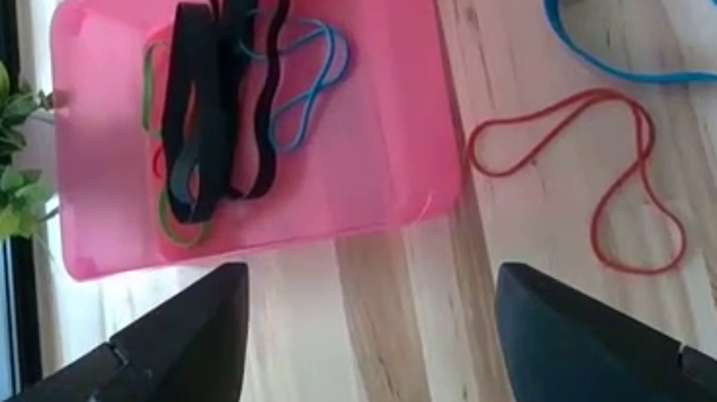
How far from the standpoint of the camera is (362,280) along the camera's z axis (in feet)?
1.123

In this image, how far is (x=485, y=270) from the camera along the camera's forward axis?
0.995 ft

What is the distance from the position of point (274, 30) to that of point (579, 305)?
12.23 inches

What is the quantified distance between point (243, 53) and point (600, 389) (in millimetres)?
337

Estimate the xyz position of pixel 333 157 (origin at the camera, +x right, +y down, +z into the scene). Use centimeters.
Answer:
(-1.5, -2.5, 35.5)

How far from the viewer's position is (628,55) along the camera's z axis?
0.888 feet

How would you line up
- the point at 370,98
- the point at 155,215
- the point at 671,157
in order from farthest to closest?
the point at 155,215 > the point at 370,98 > the point at 671,157

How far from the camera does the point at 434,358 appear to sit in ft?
1.037

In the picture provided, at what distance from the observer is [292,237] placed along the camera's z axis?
1.210ft

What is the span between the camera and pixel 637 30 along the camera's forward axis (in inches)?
10.59

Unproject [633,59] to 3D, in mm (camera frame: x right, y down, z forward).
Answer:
(115, -60, 269)

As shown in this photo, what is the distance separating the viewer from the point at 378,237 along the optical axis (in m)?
0.338

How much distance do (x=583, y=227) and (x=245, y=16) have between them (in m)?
0.222

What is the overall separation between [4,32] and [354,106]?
396mm

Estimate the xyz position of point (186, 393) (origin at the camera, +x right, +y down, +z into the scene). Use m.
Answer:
(-0.019, 0.022, 0.071)

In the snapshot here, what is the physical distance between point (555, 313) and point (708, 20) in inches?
8.63

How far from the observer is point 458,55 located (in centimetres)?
31.5

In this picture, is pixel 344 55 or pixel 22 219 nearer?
pixel 344 55

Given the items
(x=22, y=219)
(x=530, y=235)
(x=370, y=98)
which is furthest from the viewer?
(x=22, y=219)

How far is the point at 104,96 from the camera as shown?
1.435ft

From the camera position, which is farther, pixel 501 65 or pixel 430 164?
pixel 501 65

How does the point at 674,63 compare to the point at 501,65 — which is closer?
the point at 674,63

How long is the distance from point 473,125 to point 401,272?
0.272 ft
